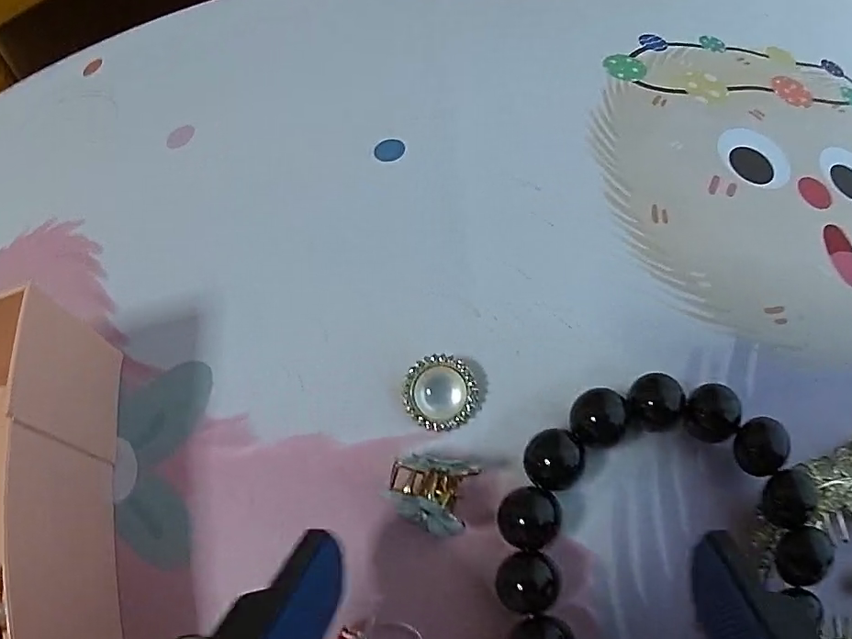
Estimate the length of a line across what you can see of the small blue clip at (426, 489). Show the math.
Actual span ≈ 1.8 cm
Edge pixels: (390, 478), (456, 499)
Span in pixels = √((456 - 390)² + (499 - 478)²) = 69 px
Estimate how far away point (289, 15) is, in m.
0.20
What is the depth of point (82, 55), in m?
0.20
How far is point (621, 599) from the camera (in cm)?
13.4
